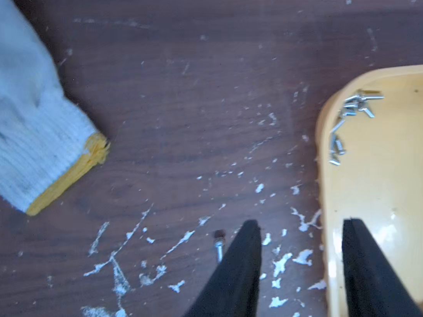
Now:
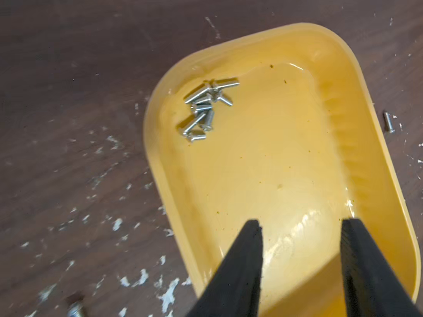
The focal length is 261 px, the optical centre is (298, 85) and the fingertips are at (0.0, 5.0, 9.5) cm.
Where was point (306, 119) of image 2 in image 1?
out of view
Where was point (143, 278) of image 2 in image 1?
[266, 241]
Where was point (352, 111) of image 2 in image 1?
out of view
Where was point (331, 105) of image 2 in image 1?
out of view
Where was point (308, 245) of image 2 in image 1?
[407, 277]
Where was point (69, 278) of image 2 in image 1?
[219, 216]
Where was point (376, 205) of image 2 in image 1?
out of view
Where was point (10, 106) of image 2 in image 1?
[214, 67]
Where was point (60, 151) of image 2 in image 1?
[236, 113]
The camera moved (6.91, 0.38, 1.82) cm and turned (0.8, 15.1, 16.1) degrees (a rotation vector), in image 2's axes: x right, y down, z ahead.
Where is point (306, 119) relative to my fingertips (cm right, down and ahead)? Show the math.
In image 1: out of view, so can't triangulate
Estimated depth ≈ 26.5 cm
Right of the camera ≈ 0.8 cm
Down from the camera ≈ 3.2 cm
From the fingertips = (right, down, depth) - fingertips = (0.8, 3.2, 26.5) - (0.0, 5.0, 9.5) = (0.8, -1.8, 17.0) cm
Between the fingers? no
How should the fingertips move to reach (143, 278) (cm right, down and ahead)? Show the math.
In image 1: (266, 241)
Lens distortion: small
With the camera's turn undone = (266, 241) rotated by (-0.8, -15.1, -16.1) degrees = (242, 266)
Parallax in x = 242 - 143 = 99 px
Pixels from centre = 242 - 298 = -56 px
Depth = (focal length · move right - pixels from centre · move ahead) / parallax = (261 · 6.91 - (-56) · 1.82) / 99 = (1803.51 - (-101.92)) / 99 = 1905.43 / 99 = 19.2 cm
Right of the camera ≈ -11.5 cm
Down from the camera ≈ 13.3 cm
From the fingertips = (right, down, depth) - fingertips = (-11.5, 13.3, 19.2) - (0.0, 5.0, 9.5) = (-11.5, 8.3, 9.7) cm
Between the fingers? no
